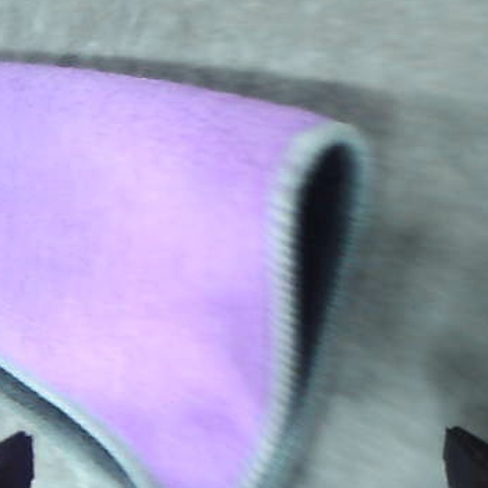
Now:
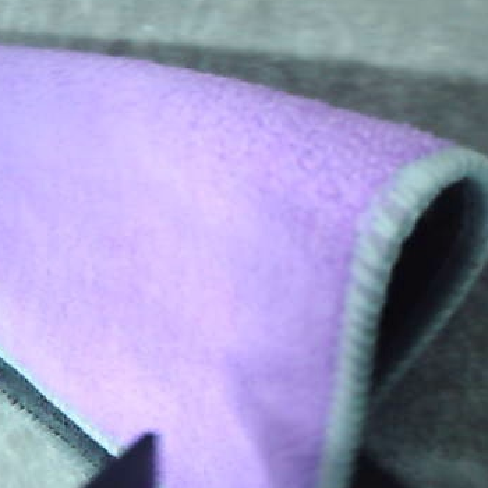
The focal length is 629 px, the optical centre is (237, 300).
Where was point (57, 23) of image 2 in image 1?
[13, 41]
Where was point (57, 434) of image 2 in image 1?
[16, 400]
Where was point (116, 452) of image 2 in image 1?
[69, 409]
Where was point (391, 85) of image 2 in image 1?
[281, 84]
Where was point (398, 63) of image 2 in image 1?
[286, 67]
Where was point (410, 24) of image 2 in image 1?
[293, 37]
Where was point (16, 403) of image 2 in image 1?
out of view
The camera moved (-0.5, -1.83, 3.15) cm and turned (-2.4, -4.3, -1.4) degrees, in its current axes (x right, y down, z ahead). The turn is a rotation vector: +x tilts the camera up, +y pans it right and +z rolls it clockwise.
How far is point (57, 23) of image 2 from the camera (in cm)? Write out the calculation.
In image 1: (13, 41)
Lens distortion: small
Without the rotation = (13, 41) rotated by (2.4, 4.3, 1.4) degrees = (68, 11)
Parallax in y = 11 - 23 = -12 px
Pixels from centre = 11 - 300 = -289 px
Depth = (focal length * move down - pixels from centre * move ahead) / parallax = (629 * (-1.83) - (-289) * 3.15) / (-12) = (-1151.07 - (-910.35)) / (-12) = -240.72 / (-12) = 20.1 cm
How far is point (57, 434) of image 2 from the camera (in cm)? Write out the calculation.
In image 1: (16, 400)
Lens distortion: small
Without the rotation = (16, 400) rotated by (2.4, 4.3, 1.4) degrees = (67, 366)
Parallax in y = 366 - 434 = -68 px
Pixels from centre = 366 - 300 = 66 px
Depth = (focal length * move down - pixels from centre * move ahead) / parallax = (629 * (-1.83) - 66 * 3.15) / (-68) = (-1151.07 - 207.9) / (-68) = -1358.97 / (-68) = 20.0 cm
